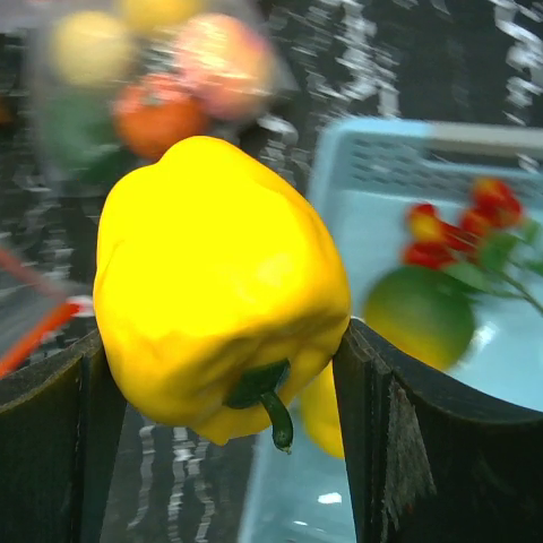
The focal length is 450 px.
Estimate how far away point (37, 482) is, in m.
0.073
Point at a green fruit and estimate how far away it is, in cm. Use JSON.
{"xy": [420, 310], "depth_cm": 26.8}
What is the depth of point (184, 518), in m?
0.335
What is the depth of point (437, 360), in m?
0.265
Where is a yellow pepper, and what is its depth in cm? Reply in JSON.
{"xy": [223, 294], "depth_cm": 10.2}
